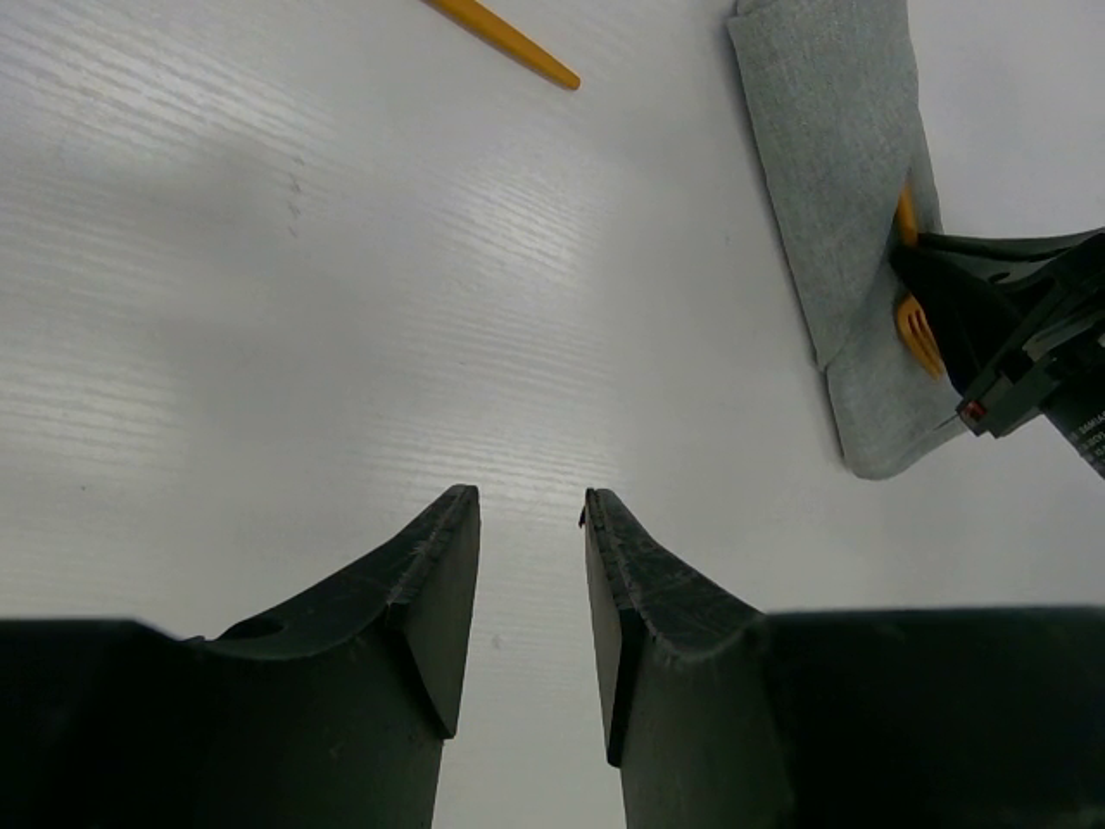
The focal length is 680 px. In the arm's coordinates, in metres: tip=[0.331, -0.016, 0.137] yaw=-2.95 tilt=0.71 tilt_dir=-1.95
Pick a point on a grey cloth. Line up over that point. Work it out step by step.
Grey cloth: at (826, 64)
Where the gripper would land: (404, 376)
Error right in the image ≈ 0.163 m
Error up in the image ≈ 0.113 m
Image right, in the arm's axes = (cos(yaw), sin(yaw)) = (cos(-2.95), sin(-2.95)) = (-0.982, -0.190)
Image up, in the arm's axes = (-sin(yaw), cos(yaw)) = (0.190, -0.982)
Move = error right × image right + error up × image up = 0.163 × (-0.982, -0.190) + 0.113 × (0.190, -0.982) = (-0.139, -0.142) m
Target = tip + move = (0.331, -0.016) + (-0.139, -0.142) = (0.192, -0.158) m
Distance to move = √((-0.139)² + (-0.142)²) = 0.199 m
Lined up before moving (within 0.02 m)? 0.199 ≥ 0.02, so no
